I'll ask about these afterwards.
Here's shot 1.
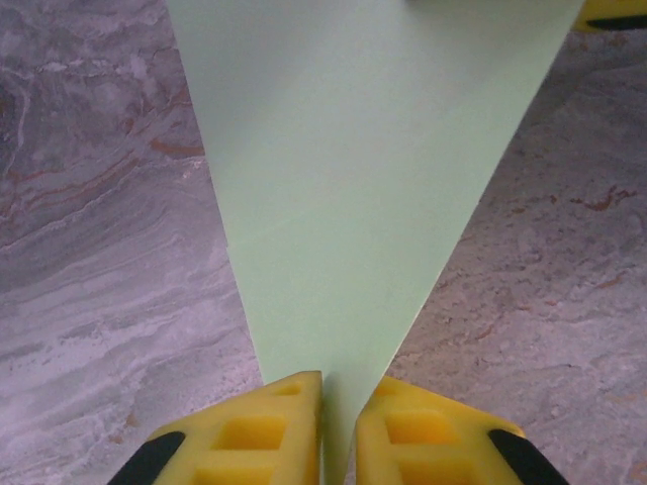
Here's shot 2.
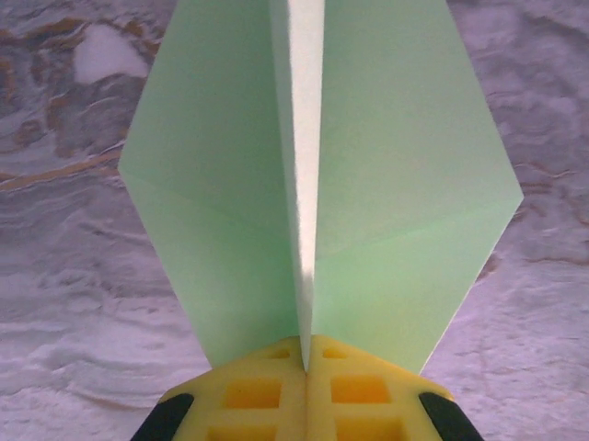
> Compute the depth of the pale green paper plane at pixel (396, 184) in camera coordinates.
7.9 cm
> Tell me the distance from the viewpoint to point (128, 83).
11.4 cm
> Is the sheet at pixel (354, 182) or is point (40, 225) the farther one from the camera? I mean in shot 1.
point (40, 225)
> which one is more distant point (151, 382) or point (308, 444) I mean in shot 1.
point (151, 382)
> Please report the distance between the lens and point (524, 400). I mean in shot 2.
14.5 cm
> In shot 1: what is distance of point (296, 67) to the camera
12.0 cm
